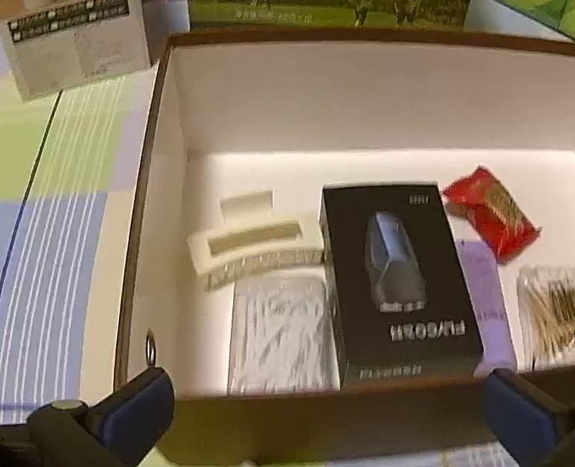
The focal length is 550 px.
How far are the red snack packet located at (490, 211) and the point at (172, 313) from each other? 22.1 cm
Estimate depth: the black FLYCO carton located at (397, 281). Roughly 30.7 cm.
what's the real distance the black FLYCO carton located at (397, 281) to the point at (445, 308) My estimate is 3.1 cm.
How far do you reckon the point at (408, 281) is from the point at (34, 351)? ~23.9 cm
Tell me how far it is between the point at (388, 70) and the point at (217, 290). The distance is about 18.8 cm.
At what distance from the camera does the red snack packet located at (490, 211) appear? 36.3 cm, roughly.
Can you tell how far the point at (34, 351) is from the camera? The camera is 32.6 cm from the point at (34, 351).
